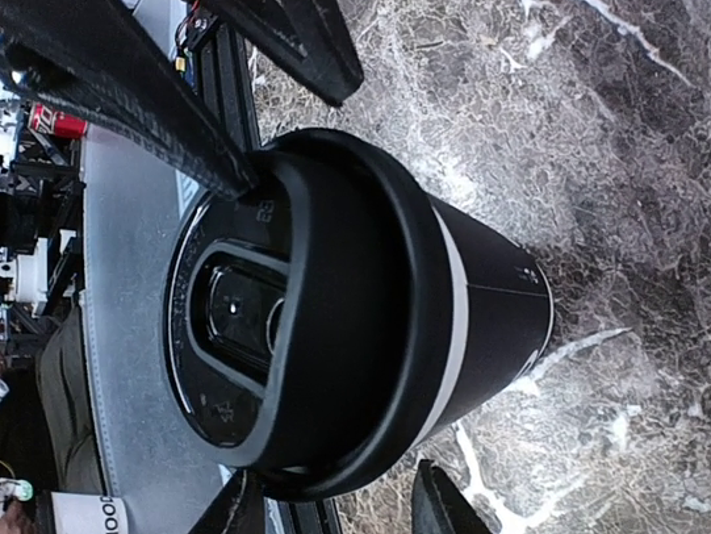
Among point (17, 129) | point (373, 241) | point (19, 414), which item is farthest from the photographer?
point (17, 129)

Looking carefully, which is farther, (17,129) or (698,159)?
(17,129)

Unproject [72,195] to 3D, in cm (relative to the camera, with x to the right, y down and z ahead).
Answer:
(-49.8, -12.6, 68.1)

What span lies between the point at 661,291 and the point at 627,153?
5.3cm

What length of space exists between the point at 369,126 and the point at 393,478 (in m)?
0.19

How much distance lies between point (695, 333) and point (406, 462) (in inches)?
5.78

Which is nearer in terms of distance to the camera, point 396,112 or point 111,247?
point 396,112

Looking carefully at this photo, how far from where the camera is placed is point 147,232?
445 millimetres

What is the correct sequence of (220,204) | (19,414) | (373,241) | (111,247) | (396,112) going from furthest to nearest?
(19,414) > (111,247) > (396,112) > (220,204) > (373,241)

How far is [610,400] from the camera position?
0.15 meters

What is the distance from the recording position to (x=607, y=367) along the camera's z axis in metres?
0.15

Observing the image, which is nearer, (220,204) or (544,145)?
(220,204)

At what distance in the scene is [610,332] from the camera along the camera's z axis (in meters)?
0.15

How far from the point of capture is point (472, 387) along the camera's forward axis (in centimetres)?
10.3

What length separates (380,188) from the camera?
0.09 metres

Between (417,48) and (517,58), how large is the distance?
0.06 metres

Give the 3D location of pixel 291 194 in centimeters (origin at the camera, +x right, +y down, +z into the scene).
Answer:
(-1.2, -1.3, 8.2)

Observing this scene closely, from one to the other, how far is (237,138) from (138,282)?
0.22 metres

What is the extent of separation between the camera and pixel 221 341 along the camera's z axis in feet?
0.32

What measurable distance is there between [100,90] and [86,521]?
1.988 feet

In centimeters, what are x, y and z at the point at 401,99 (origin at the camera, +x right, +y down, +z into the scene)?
(2.5, -8.8, 22.5)

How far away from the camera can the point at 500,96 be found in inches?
7.35

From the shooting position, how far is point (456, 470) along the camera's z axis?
19.3cm
